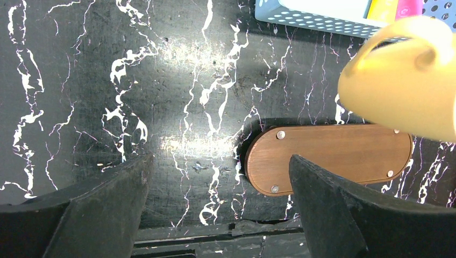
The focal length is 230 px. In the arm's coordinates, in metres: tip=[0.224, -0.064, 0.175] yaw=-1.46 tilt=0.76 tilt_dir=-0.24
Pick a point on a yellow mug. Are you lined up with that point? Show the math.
Yellow mug: pixel (396, 90)
Going straight down, the gripper lands at: (183, 123)
Error right in the picture ≈ 0.134 m
Error up in the picture ≈ 0.044 m
Picture right, in the arm's axes = (cos(yaw), sin(yaw)) = (cos(-1.46), sin(-1.46)) = (0.111, -0.994)
Picture up, in the arm's axes = (-sin(yaw), cos(yaw)) = (0.994, 0.111)
Move = error right * picture right + error up * picture up = 0.134 * (0.111, -0.994) + 0.044 * (0.994, 0.111) = (0.059, -0.128) m
Target = tip + move = (0.224, -0.064) + (0.059, -0.128) = (0.283, -0.192) m
Distance to move = sqrt(0.059^2 + (-0.128)^2) = 0.141 m
Lined up (within 0.02 m)? 0.141 >= 0.02, so no
